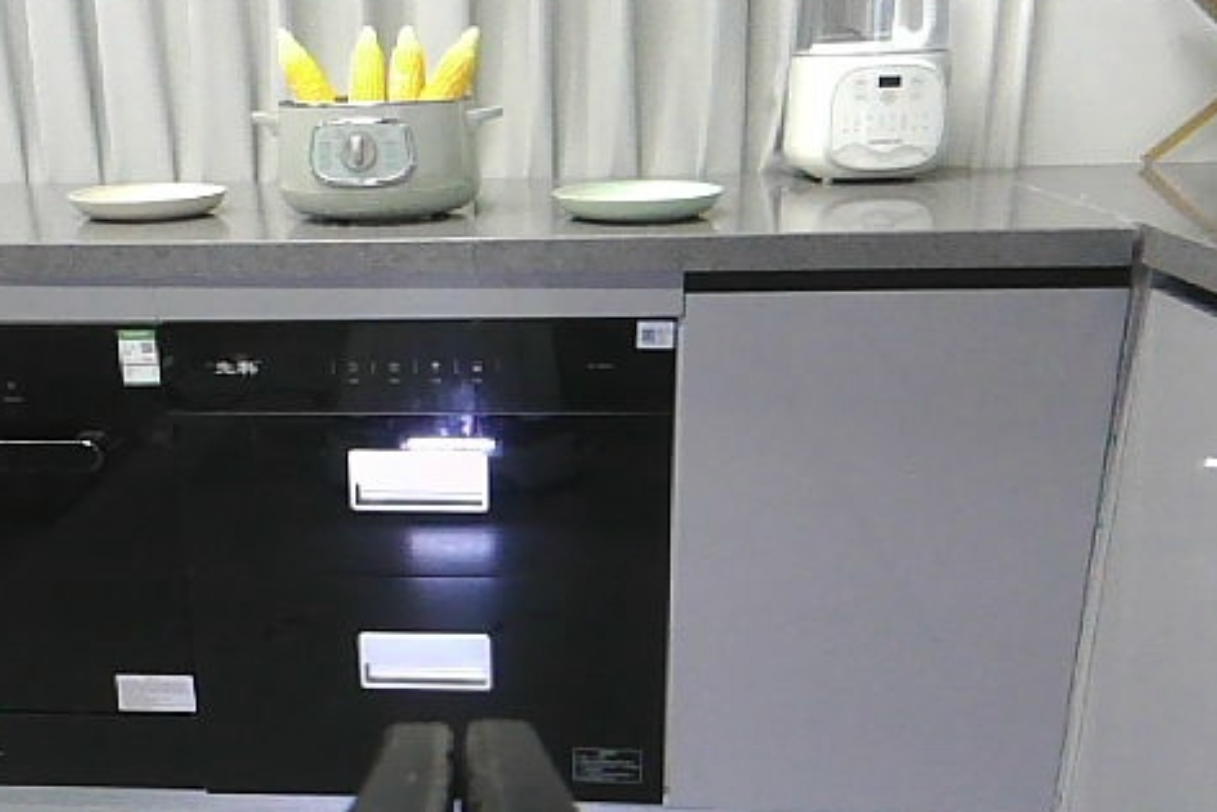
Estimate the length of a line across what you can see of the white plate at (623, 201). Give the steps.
Real size ≈ 17.8 cm
Opposite edges: (555, 201), (715, 201)
Size in pixels = 715 − 555 = 160 px
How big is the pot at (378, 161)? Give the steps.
Real size ≈ 22.9 cm
Opposite edges: (279, 161), (475, 161)
Size in pixels = 475 − 279 = 196 px
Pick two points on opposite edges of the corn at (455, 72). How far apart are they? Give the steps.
Real size ≈ 8.9 cm
Opposite edges: (440, 98), (479, 34)
Size in pixels = √((479 − 440)² + (98 − 34)²) = 75 px
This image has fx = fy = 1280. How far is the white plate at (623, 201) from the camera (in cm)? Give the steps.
Distance from the camera = focal length × real size / size in pixels = 1280 × 17.8 / 160 = 142.4 cm
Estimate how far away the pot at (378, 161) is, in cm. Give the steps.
Distance from the camera = focal length × real size / size in pixels = 1280 × 22.9 / 196 = 149.6 cm
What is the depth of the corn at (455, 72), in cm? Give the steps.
Distance from the camera = focal length × real size / size in pixels = 1280 × 8.9 / 75 = 151.9 cm
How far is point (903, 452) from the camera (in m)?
1.41
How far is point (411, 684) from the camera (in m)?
1.58
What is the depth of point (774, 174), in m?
1.85
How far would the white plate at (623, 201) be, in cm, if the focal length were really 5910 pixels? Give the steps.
Distance from the camera = focal length × real size / size in pixels = 5910 × 17.8 / 160 = 657.5 cm
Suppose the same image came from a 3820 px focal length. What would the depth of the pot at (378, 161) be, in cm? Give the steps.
Distance from the camera = focal length × real size / size in pixels = 3820 × 22.9 / 196 = 446.3 cm
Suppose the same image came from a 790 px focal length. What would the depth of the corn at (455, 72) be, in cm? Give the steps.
Distance from the camera = focal length × real size / size in pixels = 790 × 8.9 / 75 = 93.7 cm
